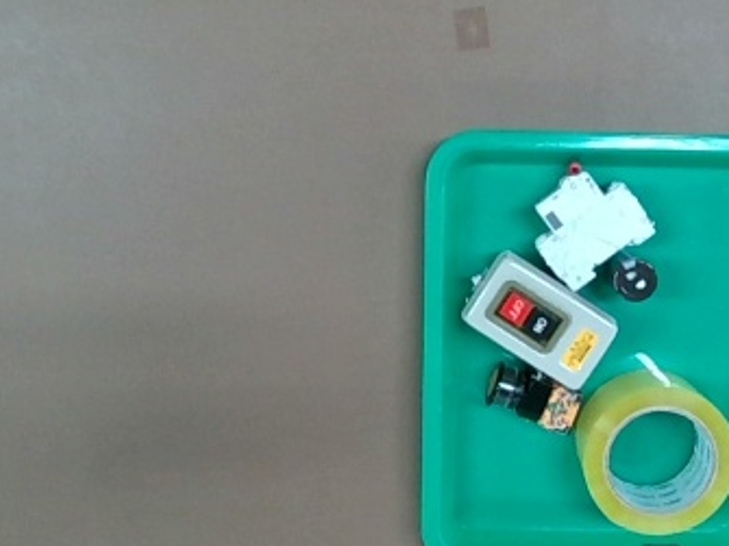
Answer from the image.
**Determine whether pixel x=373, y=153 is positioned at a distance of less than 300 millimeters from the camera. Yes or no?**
No

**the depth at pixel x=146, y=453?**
About 676 millimeters

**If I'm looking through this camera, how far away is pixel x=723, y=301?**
About 610 millimeters

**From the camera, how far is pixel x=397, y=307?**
About 639 millimeters

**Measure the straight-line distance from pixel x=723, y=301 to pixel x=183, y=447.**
About 427 millimeters

